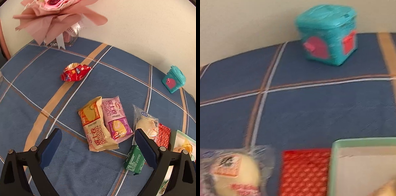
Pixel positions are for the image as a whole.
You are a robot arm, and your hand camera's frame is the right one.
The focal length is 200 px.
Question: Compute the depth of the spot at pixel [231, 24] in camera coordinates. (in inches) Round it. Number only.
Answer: 16

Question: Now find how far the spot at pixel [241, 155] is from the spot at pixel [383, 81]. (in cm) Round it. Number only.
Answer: 21

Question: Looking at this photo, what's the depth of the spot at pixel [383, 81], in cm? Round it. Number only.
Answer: 28

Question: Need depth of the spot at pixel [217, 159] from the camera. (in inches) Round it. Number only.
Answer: 8

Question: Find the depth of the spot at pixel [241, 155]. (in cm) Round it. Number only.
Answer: 21

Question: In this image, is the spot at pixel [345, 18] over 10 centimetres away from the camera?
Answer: Yes

